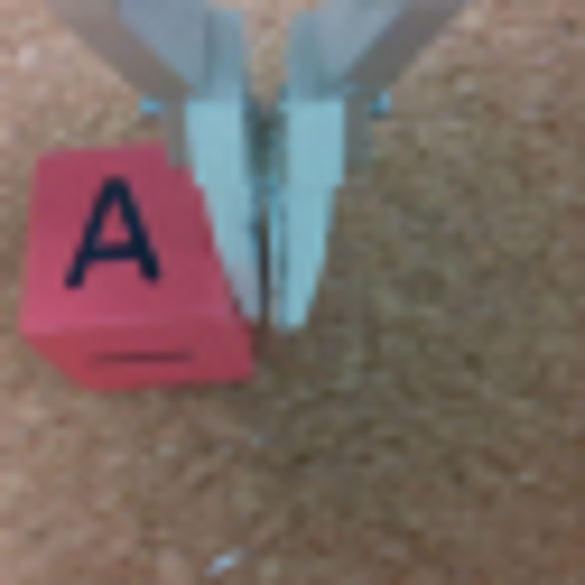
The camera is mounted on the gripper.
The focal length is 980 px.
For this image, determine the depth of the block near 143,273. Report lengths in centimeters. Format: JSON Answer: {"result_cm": 24}
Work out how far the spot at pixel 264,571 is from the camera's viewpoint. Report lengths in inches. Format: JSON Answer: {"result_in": 7}
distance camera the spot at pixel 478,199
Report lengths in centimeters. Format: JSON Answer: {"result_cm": 21}
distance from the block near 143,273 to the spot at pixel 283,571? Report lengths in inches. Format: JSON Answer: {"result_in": 3}
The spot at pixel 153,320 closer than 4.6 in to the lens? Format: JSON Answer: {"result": false}
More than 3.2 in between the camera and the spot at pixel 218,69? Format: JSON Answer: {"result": true}
